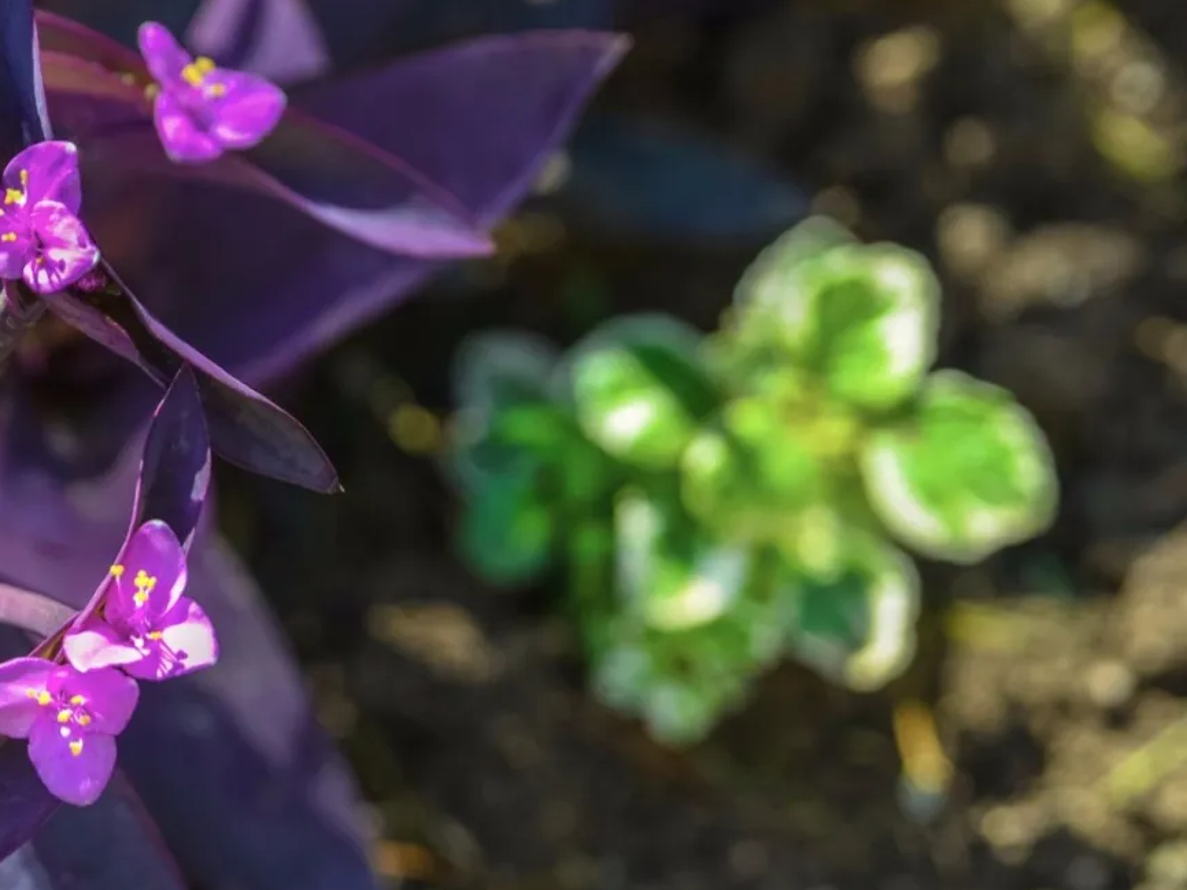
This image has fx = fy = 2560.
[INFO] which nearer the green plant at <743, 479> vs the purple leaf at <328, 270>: purple leaf
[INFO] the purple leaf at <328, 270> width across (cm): 3.0
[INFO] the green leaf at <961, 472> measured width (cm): 2.8
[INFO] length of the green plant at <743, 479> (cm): 9.2
